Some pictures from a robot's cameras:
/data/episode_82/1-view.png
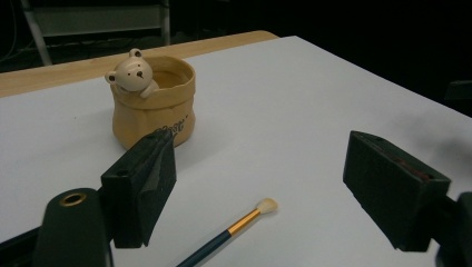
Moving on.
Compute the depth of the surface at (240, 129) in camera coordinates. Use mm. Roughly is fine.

309 millimeters

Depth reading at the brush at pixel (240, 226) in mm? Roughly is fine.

204 millimeters

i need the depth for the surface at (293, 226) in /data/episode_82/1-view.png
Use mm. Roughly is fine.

219 millimeters

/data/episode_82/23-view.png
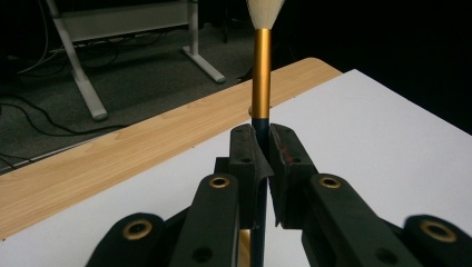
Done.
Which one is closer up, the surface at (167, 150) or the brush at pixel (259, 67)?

the brush at pixel (259, 67)

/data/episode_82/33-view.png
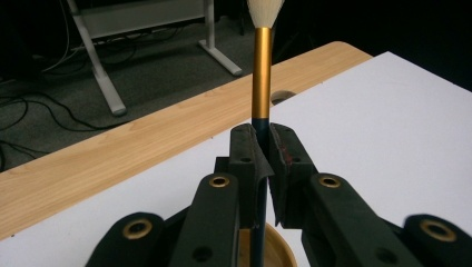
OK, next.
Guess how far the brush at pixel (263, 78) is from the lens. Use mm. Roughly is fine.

107 millimeters

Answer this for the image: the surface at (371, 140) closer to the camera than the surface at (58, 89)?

yep

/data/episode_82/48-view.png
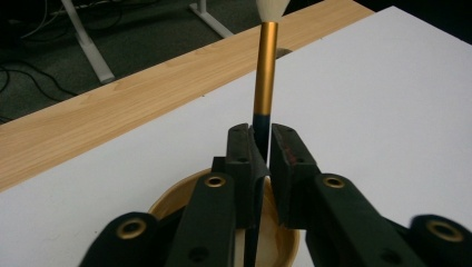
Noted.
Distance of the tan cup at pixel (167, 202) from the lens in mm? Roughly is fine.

106 millimeters

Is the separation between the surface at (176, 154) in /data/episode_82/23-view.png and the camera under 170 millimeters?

nope

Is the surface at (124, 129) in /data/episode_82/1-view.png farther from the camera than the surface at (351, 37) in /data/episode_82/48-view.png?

nope

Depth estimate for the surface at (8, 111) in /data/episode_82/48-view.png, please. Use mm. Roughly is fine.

1099 millimeters

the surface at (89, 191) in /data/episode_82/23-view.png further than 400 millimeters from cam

nope

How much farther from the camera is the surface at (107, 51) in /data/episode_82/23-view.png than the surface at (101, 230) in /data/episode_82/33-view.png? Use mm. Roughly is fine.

1472 millimeters

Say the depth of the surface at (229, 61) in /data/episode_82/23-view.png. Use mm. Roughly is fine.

1776 millimeters

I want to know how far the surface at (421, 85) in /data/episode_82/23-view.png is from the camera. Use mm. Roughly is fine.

582 millimeters

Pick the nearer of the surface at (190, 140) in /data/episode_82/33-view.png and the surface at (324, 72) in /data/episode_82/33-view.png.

the surface at (190, 140) in /data/episode_82/33-view.png

